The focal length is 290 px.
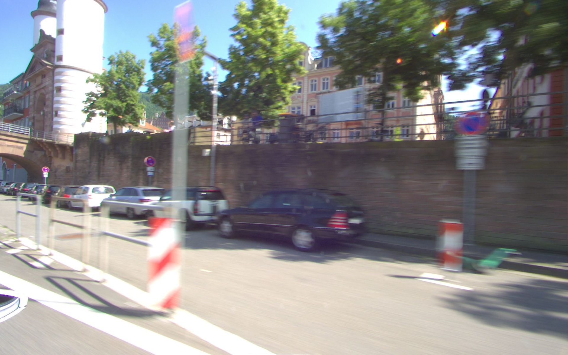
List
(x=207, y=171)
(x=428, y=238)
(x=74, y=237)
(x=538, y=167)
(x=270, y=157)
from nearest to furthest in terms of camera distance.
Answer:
(x=538, y=167)
(x=428, y=238)
(x=74, y=237)
(x=270, y=157)
(x=207, y=171)

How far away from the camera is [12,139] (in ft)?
108

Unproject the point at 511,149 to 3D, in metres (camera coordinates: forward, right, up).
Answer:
(6.86, 5.36, 0.76)

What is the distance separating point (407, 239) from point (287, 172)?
4.84 meters

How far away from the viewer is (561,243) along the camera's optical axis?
6.24 m

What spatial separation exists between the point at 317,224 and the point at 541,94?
240 inches

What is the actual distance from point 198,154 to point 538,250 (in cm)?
1323

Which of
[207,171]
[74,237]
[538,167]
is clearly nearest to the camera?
[538,167]

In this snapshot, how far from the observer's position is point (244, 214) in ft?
26.4

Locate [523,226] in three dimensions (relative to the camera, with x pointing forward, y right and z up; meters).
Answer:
(6.67, 5.49, -0.97)

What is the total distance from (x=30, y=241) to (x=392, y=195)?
1007 cm

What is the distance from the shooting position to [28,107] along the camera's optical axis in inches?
1893

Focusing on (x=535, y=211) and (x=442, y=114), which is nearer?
(x=535, y=211)

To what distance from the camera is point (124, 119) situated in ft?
83.9

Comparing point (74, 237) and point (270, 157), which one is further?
point (270, 157)

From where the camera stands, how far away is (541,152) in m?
6.53

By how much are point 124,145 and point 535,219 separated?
22370mm

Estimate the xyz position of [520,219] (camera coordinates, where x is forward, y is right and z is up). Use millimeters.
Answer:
(6703, 5443, -802)

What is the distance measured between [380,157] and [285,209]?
3.61 meters

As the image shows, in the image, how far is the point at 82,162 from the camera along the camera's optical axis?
2519 cm

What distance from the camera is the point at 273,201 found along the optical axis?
7.58m

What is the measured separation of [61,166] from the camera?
3497cm

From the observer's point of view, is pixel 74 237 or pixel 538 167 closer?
pixel 538 167
